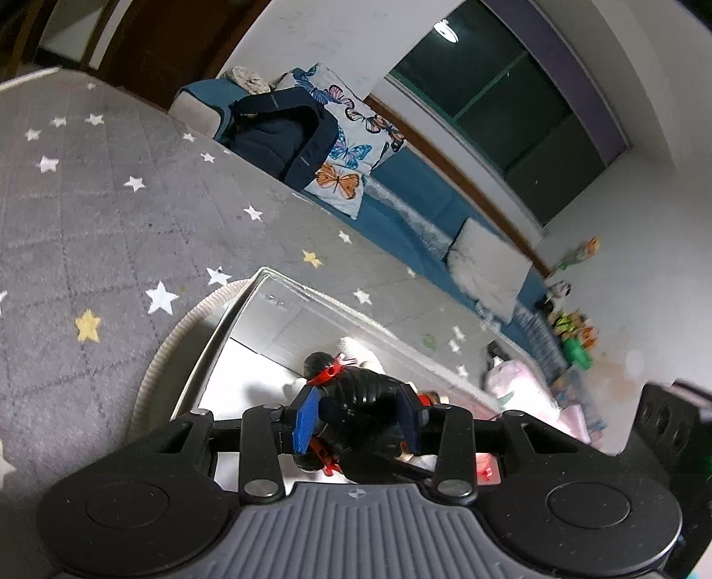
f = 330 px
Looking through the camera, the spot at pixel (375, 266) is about 46.4 centimeters away.
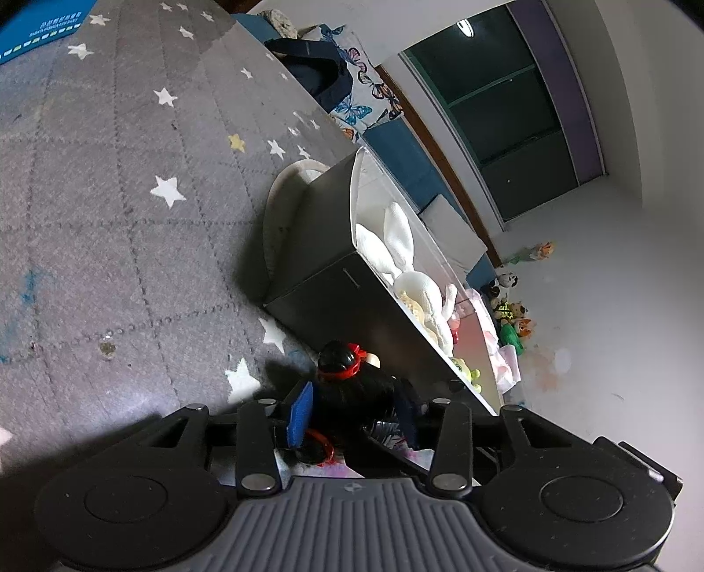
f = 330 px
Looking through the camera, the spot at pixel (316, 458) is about 14.3 centimeters away.
